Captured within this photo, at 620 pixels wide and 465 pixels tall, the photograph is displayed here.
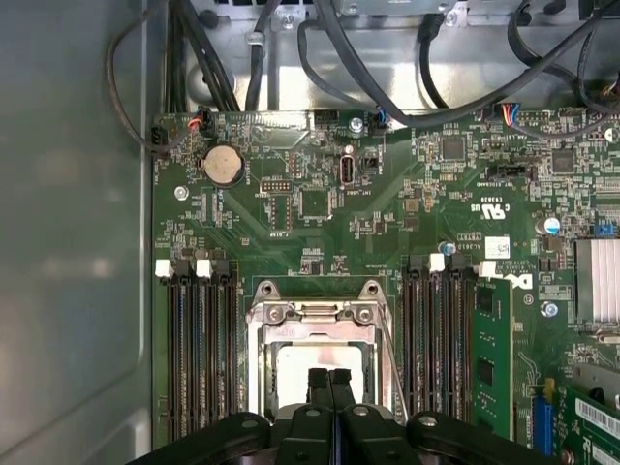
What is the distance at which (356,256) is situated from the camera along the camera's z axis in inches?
8.01

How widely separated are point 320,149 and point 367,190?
0.033m

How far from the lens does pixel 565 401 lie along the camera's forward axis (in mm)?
178

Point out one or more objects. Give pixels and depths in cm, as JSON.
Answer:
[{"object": "cpu", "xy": [292, 367], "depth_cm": 19.5}]

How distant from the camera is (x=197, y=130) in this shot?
20.8 cm

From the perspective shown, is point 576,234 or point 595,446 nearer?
point 595,446

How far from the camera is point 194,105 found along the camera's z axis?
0.738 ft

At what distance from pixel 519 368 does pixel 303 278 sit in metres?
0.122

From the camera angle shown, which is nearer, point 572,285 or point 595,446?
point 595,446

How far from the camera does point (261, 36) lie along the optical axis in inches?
8.64

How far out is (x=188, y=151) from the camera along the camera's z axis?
20.8 centimetres

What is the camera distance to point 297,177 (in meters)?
0.206

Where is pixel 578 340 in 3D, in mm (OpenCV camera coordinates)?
(142, 54, 199)

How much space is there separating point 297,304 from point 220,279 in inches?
1.63

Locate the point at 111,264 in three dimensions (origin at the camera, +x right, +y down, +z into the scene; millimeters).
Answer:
(-88, 13, 173)

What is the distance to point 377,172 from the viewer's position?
0.205 m

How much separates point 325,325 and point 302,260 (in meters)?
0.036

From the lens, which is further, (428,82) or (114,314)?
(428,82)
